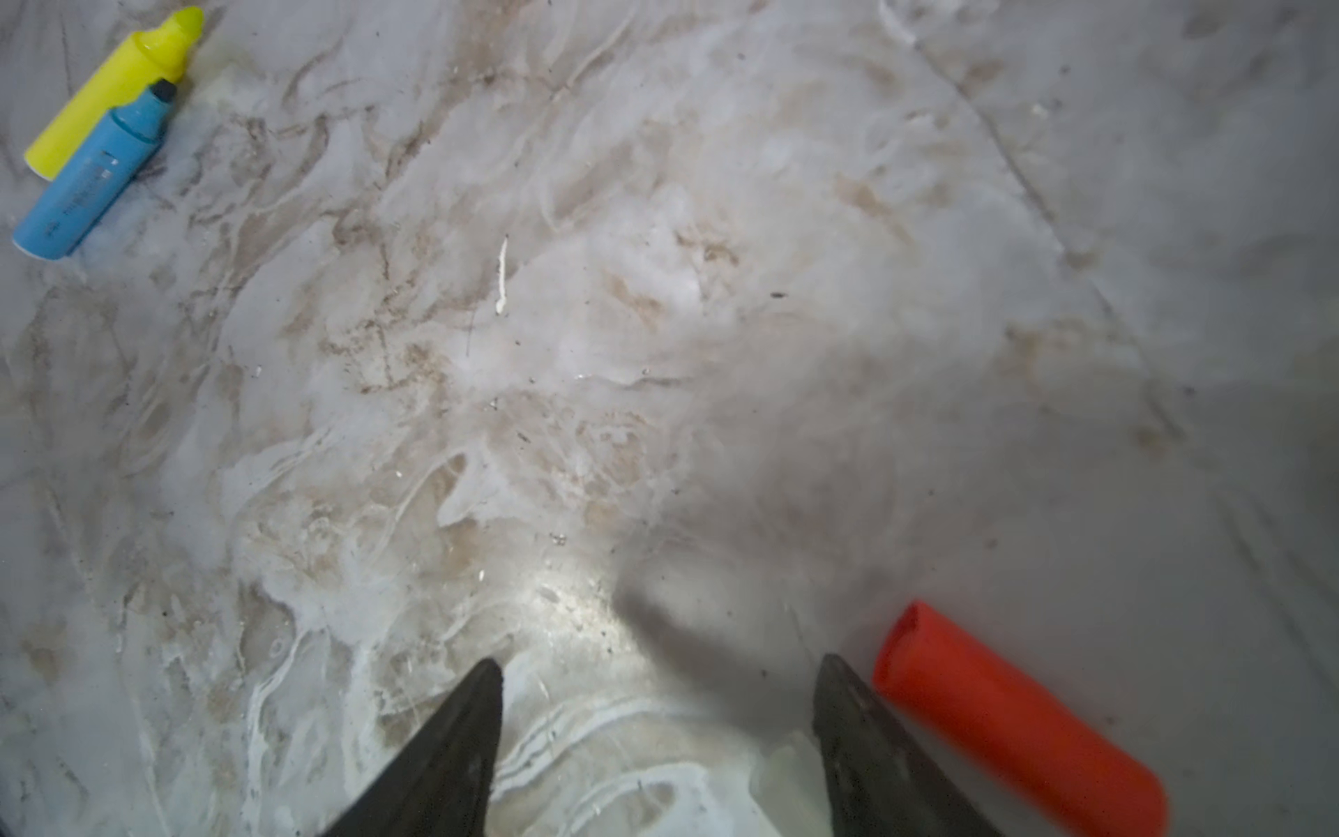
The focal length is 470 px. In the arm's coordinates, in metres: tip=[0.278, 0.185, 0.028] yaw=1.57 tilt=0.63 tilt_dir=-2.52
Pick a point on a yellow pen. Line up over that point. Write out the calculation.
Yellow pen: at (109, 95)
Where the gripper would land: (686, 653)
Gap right in the picture ≈ -0.229 m
Gap up in the picture ≈ 0.166 m
Picture right, in the arm's axes = (cos(yaw), sin(yaw)) = (cos(1.57), sin(1.57)) = (0.001, 1.000)
Picture up, in the arm's axes = (-sin(yaw), cos(yaw)) = (-1.000, 0.001)
Move = gap right × picture right + gap up × picture up = -0.229 × (0.001, 1.000) + 0.166 × (-1.000, 0.001) = (-0.166, -0.229) m
Goal = tip + move = (0.278, 0.185) + (-0.166, -0.229) = (0.112, -0.044) m
Distance to move = √((-0.166)² + (-0.229)²) = 0.283 m
Lined up already (within 0.02 m)? 0.283 ≥ 0.02, so no
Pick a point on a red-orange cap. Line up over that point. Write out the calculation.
Red-orange cap: at (1015, 724)
Where the gripper would land: (686, 653)
Gap right in the picture ≈ 0.060 m
Gap up in the picture ≈ 0.003 m
Picture right, in the arm's axes = (cos(yaw), sin(yaw)) = (cos(1.57), sin(1.57)) = (0.001, 1.000)
Picture up, in the arm's axes = (-sin(yaw), cos(yaw)) = (-1.000, 0.001)
Move = gap right × picture right + gap up × picture up = 0.060 × (0.001, 1.000) + 0.003 × (-1.000, 0.001) = (-0.003, 0.060) m
Goal = tip + move = (0.278, 0.185) + (-0.003, 0.060) = (0.275, 0.245) m
Distance to move = √((-0.003)² + 0.060²) = 0.060 m
Lined up already (within 0.02 m)? 0.060 ≥ 0.02, so no
